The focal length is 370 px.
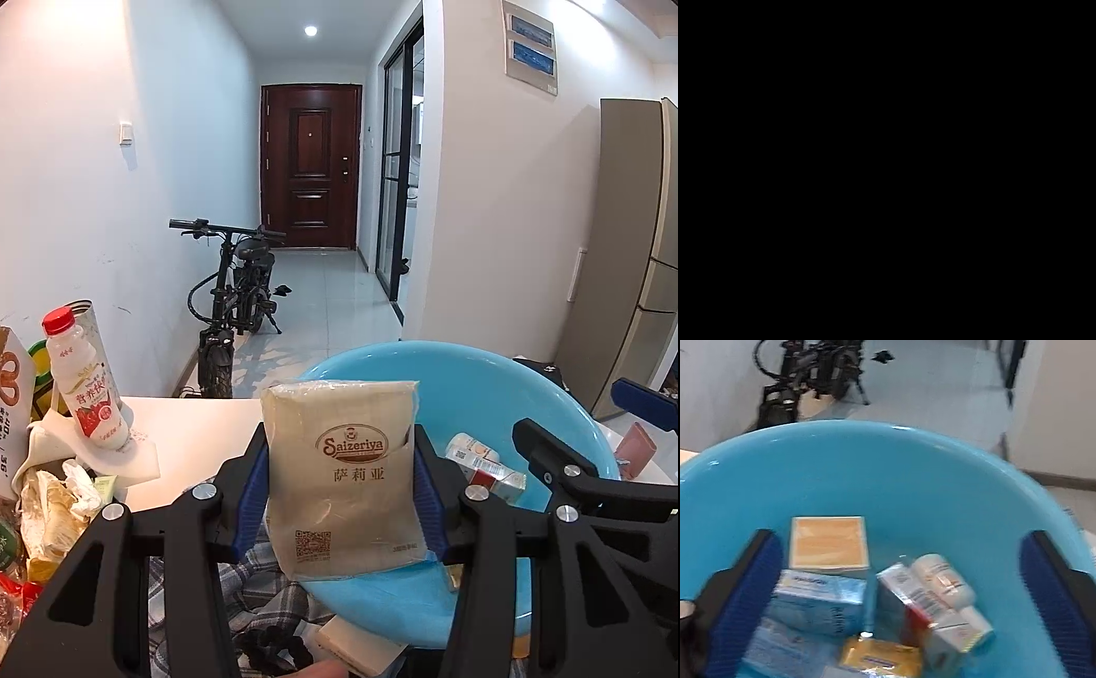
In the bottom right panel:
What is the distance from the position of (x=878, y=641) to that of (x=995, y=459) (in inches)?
6.68

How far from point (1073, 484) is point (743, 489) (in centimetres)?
161.3

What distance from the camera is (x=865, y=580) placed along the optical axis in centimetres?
27.4

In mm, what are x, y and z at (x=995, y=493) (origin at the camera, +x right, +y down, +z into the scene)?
(84, -11, 284)

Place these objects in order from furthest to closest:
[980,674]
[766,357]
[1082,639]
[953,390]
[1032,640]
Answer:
[953,390]
[766,357]
[980,674]
[1032,640]
[1082,639]

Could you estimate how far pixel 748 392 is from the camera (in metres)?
1.587

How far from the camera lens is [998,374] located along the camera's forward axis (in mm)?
2527

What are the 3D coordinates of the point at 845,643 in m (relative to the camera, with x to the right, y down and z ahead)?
(-0.033, 0.104, 0.272)

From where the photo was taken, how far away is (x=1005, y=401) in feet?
7.257

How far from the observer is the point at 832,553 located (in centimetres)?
28.4

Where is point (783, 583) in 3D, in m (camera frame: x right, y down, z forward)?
(-0.075, 0.056, 0.260)

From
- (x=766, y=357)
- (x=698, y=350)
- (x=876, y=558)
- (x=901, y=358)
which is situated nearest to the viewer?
(x=876, y=558)

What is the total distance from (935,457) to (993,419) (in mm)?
1872

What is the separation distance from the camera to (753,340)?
4.893ft

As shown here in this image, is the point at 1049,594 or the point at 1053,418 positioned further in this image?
the point at 1053,418

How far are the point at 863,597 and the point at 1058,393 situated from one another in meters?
1.340

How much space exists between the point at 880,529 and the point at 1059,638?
25.8 centimetres

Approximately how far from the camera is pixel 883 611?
0.937ft

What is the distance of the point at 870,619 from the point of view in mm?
290

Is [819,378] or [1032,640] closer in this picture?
[1032,640]

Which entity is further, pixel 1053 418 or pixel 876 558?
pixel 1053 418

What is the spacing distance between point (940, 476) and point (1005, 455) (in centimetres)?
145.7

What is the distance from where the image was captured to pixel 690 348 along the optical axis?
1.087 metres
